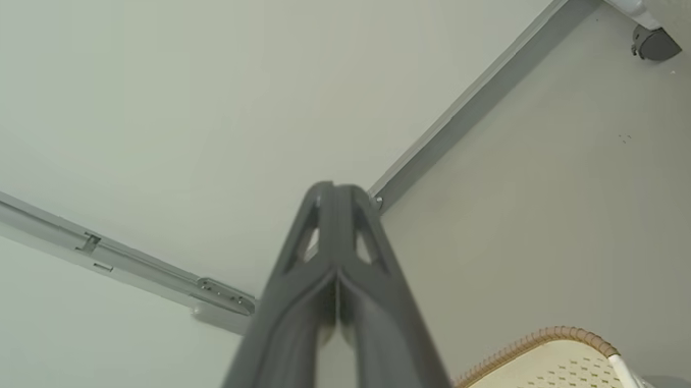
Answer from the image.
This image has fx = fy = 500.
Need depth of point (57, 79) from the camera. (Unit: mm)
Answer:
810 millimeters
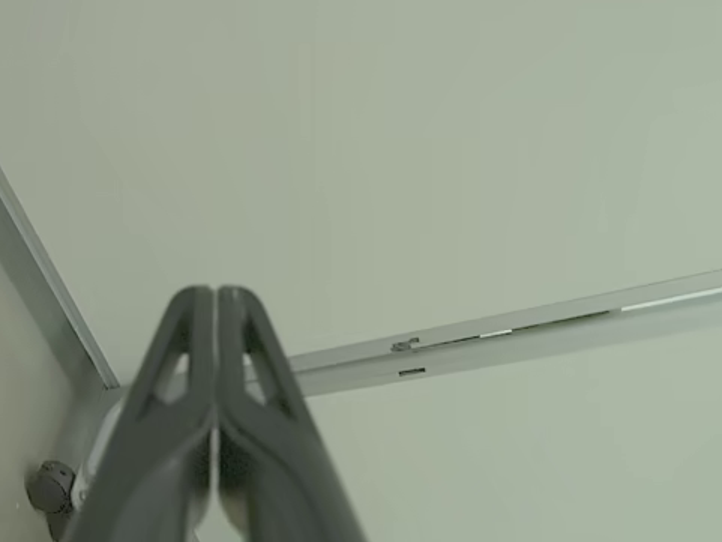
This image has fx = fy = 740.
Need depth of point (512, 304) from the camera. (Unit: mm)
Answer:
964 millimeters
